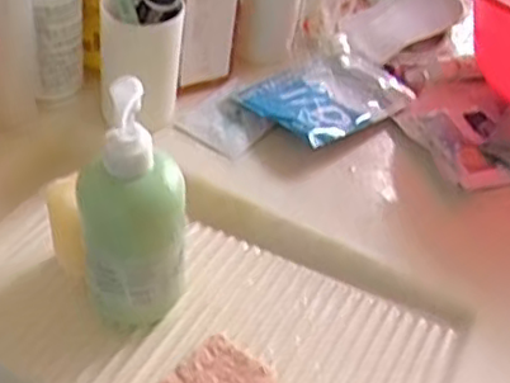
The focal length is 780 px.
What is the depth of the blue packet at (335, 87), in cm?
75.1
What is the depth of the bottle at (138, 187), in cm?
51.0
